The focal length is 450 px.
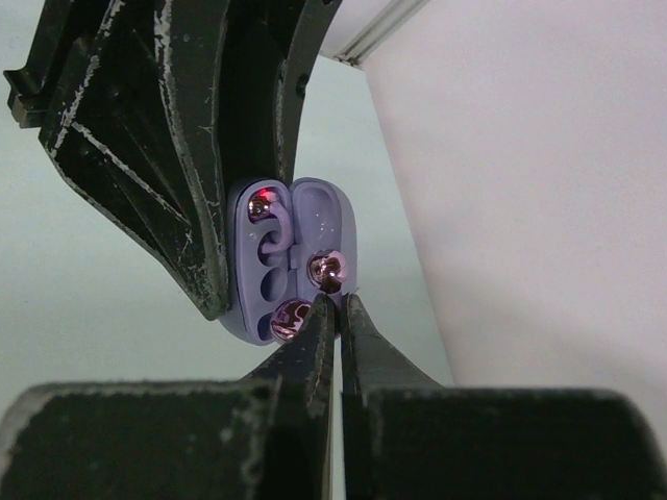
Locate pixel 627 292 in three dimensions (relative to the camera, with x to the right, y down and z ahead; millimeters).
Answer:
(363, 52, 543)

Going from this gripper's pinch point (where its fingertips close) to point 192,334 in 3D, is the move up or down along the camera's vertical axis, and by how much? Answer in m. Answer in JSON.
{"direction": "down", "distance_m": 0.070}

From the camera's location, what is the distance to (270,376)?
8.1cm

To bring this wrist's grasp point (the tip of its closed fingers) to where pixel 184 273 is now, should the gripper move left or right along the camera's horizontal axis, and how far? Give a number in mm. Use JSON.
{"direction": "left", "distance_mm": 54}

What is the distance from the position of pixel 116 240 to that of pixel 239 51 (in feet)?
1.12

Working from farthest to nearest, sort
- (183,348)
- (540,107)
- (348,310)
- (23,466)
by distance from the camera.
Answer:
(540,107) → (183,348) → (348,310) → (23,466)

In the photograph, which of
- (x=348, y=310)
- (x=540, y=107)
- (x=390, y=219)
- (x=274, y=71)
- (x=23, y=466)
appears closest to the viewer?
(x=23, y=466)

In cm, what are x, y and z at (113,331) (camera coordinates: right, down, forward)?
(-20.3, 7.6, 41.5)

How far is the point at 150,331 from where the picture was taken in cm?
43.7

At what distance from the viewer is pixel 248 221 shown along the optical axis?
149 millimetres

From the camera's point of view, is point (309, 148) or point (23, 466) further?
point (309, 148)

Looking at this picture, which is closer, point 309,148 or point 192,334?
point 192,334

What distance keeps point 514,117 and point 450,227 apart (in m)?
0.19

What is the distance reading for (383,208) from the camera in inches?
28.92

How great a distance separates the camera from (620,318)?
0.55 m

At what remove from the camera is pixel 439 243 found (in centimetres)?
73.3

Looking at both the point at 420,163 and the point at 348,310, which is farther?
the point at 420,163

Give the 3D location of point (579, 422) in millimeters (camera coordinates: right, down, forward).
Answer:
(18, 13, 32)

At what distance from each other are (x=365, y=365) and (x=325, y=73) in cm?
74.3

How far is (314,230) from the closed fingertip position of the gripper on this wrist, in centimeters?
2.8

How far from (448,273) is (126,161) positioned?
631mm

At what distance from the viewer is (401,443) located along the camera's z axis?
0.03m

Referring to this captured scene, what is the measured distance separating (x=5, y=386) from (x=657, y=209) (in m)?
0.68

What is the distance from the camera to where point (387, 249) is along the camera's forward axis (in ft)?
2.32

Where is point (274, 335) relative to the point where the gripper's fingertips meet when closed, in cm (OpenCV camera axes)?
(-2.4, 1.5, 2.0)

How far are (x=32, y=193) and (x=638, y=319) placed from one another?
672 mm

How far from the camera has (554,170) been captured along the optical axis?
0.60 meters
